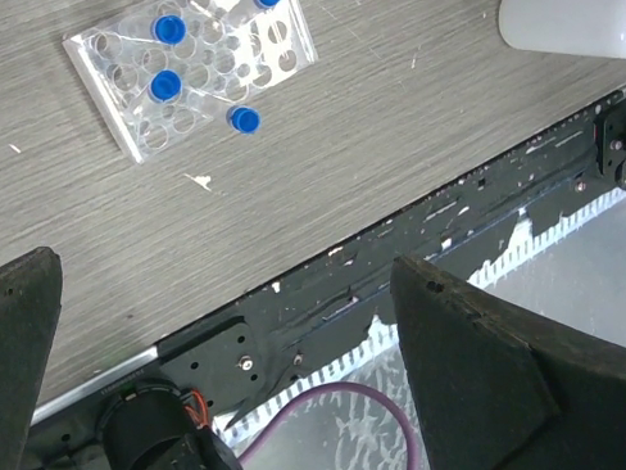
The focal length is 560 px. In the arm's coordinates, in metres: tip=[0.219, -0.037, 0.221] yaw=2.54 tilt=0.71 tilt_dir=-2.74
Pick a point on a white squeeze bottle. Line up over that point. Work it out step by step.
White squeeze bottle: pixel (606, 13)
Spot straight below the gripper: (80, 130)
Error right in the picture ~ 0.340 m
Error up in the picture ~ 0.070 m
Picture right, in the arm's axes = (cos(yaw), sin(yaw)) = (cos(2.54), sin(2.54)) = (-0.824, 0.566)
Picture up, in the arm's axes = (-sin(yaw), cos(yaw)) = (-0.566, -0.824)
Move = error right * picture right + error up * picture up = 0.340 * (-0.824, 0.566) + 0.070 * (-0.566, -0.824) = (-0.320, 0.135) m
Target = tip + move = (0.219, -0.037) + (-0.320, 0.135) = (-0.101, 0.098) m
Length of the move = sqrt((-0.320)**2 + 0.135**2) = 0.347 m
Lined up before the move (within 0.02 m)? 0.347 >= 0.02, so no
